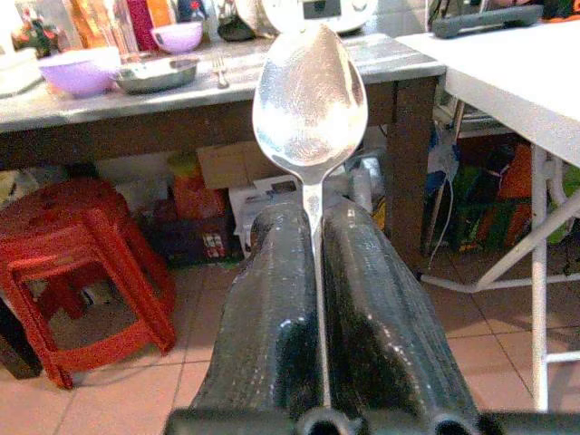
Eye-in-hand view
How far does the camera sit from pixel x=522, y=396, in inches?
32.6 inches
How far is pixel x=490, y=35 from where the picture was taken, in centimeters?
73.3 centimeters
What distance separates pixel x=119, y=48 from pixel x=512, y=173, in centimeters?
118.5 centimeters
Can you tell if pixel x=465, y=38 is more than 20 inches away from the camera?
yes
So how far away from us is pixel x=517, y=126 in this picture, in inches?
16.0 inches
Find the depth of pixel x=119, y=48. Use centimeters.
108.1 centimeters
